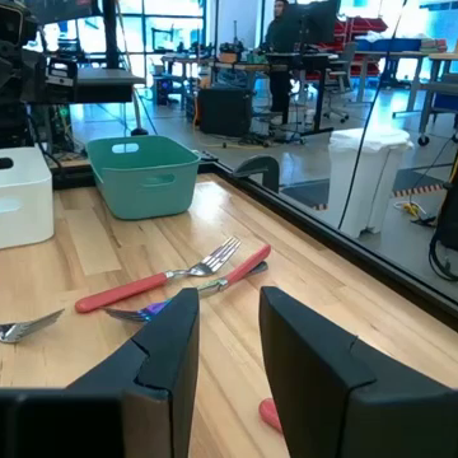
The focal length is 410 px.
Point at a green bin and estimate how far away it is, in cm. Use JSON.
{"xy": [139, 171], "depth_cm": 54.7}
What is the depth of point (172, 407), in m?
0.061
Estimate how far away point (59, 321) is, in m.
0.378
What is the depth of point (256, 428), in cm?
27.5
